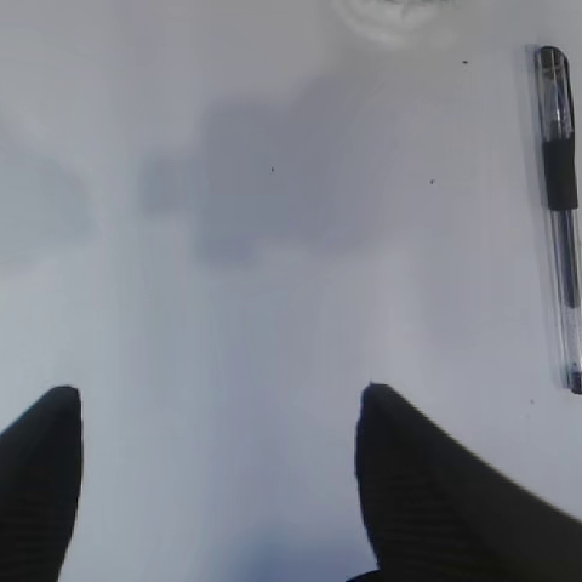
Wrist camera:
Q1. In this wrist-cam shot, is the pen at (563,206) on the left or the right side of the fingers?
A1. Right

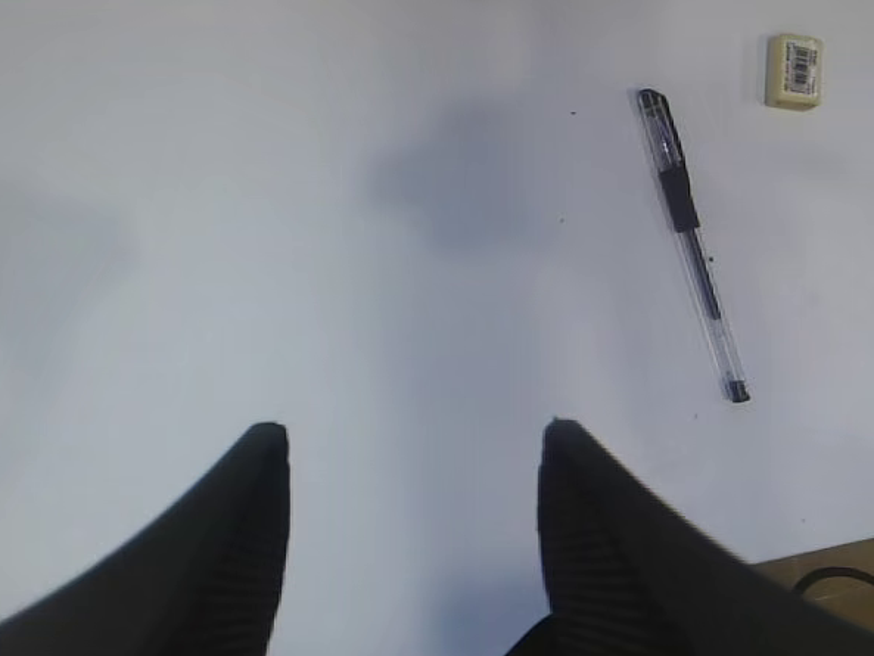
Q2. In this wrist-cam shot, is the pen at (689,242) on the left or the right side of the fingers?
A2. Right

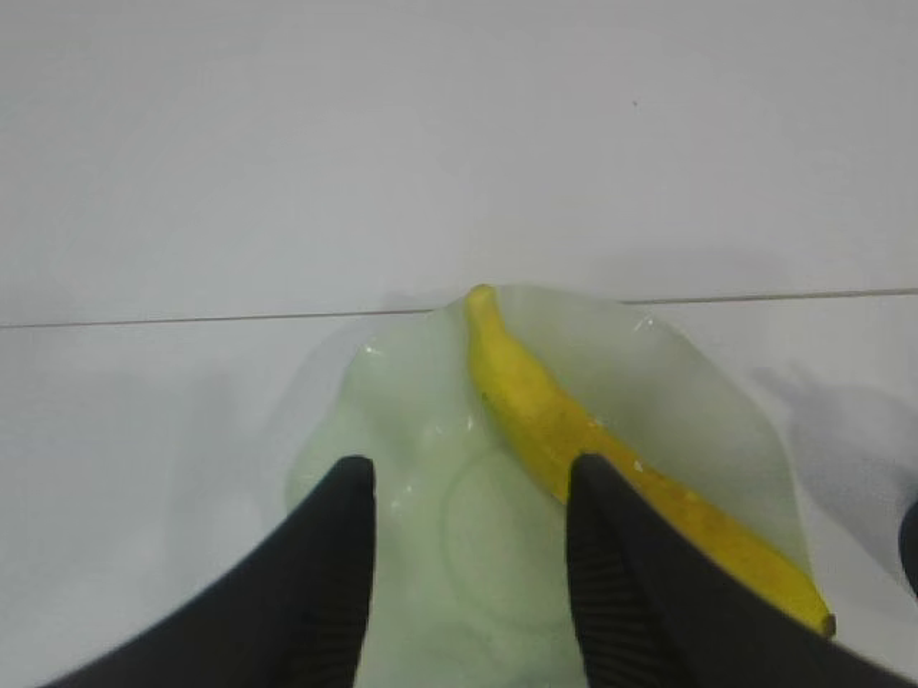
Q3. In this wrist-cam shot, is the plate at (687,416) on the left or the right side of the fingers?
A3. Right

